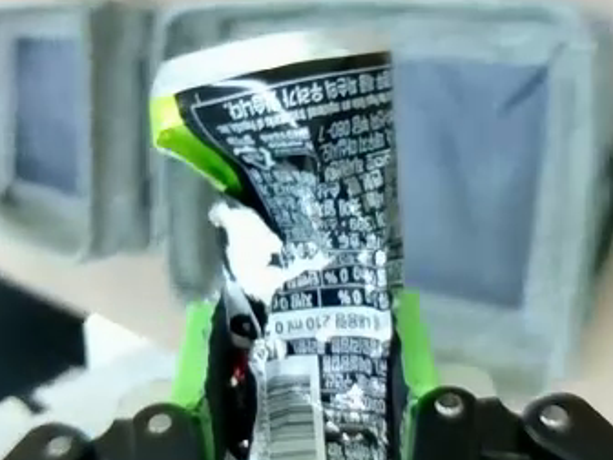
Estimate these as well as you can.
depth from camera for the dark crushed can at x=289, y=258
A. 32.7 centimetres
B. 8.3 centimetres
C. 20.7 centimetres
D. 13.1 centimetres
D.
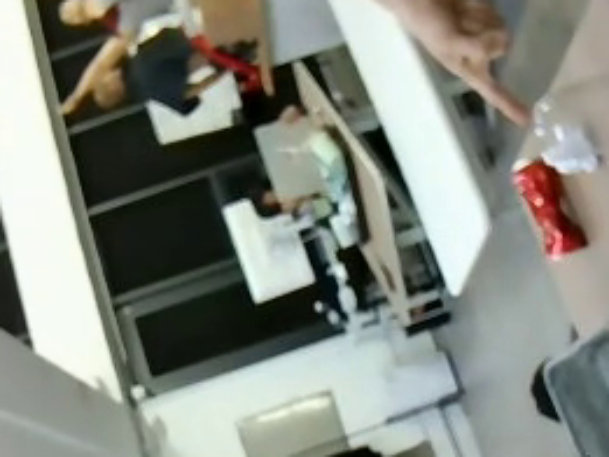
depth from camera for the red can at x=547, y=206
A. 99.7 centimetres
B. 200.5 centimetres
A.
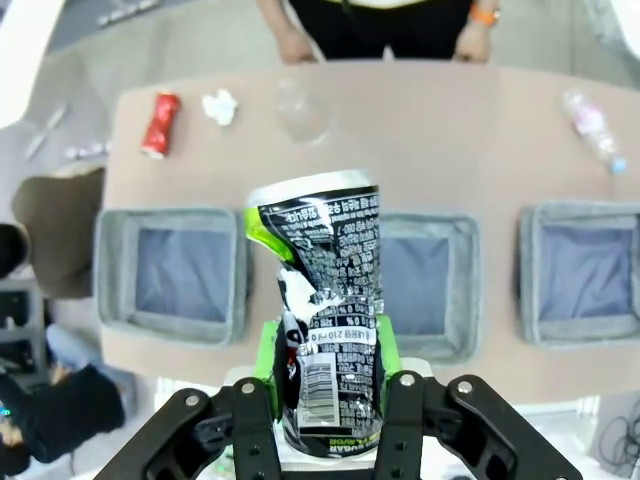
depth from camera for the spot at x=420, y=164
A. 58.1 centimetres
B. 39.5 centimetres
A.
